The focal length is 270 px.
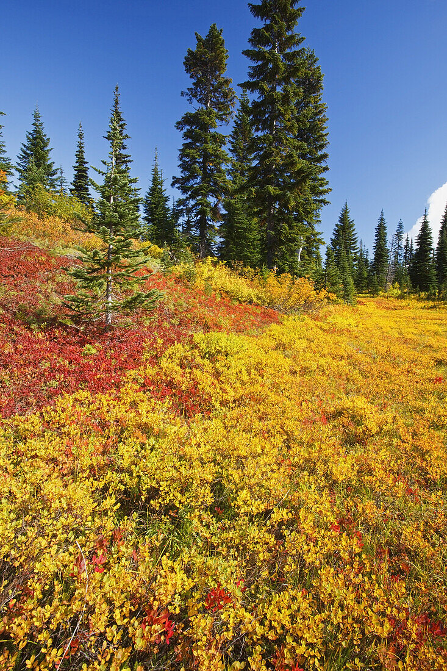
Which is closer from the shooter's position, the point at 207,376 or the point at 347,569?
the point at 347,569

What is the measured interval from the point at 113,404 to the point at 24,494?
7.11 feet

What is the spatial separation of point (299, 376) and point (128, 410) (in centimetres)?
501

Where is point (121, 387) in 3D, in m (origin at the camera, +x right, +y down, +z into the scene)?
(-2.14, 1.08, 5.64)

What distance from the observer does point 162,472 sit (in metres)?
3.42

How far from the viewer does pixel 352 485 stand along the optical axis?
4.10m

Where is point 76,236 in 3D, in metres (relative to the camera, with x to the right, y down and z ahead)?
(-8.83, -5.92, 16.17)

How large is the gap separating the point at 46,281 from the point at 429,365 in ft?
47.0

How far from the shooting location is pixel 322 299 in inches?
691

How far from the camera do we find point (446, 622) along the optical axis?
2.45m

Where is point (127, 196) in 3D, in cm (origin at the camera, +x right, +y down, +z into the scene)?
(-254, -366, 710)

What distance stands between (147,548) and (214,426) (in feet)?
7.12

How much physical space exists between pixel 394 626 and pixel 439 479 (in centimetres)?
273

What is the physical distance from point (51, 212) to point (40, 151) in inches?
1439

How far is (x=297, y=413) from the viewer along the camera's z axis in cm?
543

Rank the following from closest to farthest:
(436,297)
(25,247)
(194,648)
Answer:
(194,648) < (25,247) < (436,297)

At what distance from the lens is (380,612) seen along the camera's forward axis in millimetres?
2441

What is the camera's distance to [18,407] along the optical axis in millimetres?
4621

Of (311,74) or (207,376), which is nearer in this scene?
(207,376)

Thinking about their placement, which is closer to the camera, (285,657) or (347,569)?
(285,657)

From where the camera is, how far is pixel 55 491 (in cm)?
281

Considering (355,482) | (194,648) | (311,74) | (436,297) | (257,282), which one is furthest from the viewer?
(436,297)

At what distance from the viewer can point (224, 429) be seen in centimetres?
467
